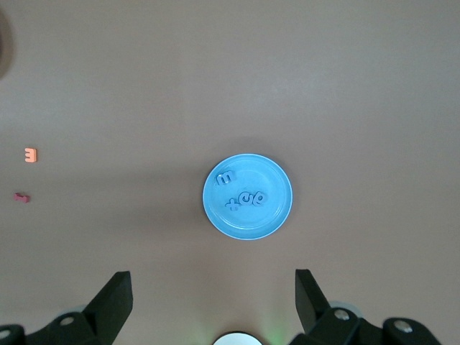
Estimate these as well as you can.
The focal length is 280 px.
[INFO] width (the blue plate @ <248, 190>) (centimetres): 19.7
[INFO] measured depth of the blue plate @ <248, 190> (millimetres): 632
